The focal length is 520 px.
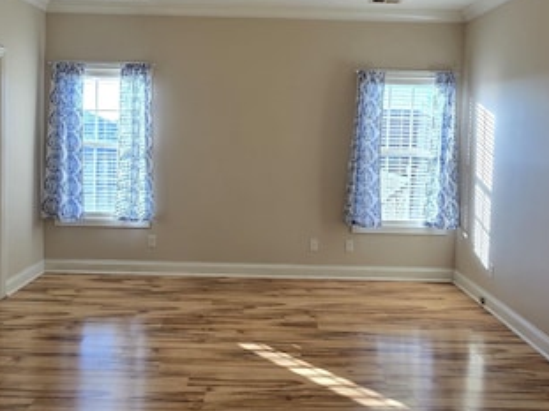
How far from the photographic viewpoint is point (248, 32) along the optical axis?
474 cm

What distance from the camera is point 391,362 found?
11.1ft

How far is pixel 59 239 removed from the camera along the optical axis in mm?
5047

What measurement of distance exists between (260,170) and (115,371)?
2.37 m

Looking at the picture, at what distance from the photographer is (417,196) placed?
5.03 metres

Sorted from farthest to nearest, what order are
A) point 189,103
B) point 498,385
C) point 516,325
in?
1. point 189,103
2. point 516,325
3. point 498,385

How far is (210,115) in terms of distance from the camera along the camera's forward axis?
4.86 metres

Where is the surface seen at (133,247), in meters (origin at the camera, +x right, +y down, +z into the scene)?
(-1.36, 0.38, 5.06)

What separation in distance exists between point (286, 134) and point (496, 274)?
2.17m

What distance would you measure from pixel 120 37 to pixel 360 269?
319cm

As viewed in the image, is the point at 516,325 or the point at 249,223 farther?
the point at 249,223

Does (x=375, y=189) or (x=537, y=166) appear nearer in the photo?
(x=537, y=166)

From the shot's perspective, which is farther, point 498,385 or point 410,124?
point 410,124

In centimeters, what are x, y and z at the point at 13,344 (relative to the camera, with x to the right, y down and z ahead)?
(-170, 88, 349)

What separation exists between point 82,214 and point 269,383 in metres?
2.75

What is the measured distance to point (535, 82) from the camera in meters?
3.54

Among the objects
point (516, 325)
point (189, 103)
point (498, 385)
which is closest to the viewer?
point (498, 385)

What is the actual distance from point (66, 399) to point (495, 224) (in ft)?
11.0

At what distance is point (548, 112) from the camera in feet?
11.1

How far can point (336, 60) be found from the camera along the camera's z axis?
4803 millimetres

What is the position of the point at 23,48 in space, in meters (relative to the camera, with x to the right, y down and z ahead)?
(-2.18, -1.37, 4.35)

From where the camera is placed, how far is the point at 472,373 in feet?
10.8

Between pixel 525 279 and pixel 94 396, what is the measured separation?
2.94 m
